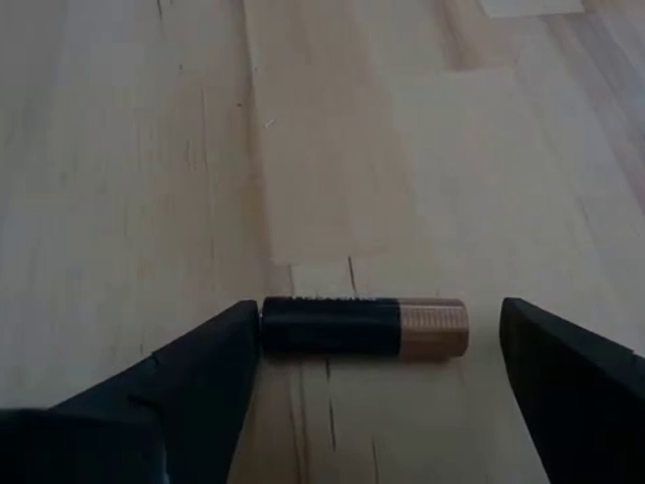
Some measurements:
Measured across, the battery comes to 1.3 centimeters.
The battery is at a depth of 10.4 centimeters.
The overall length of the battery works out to 5.0 centimeters.
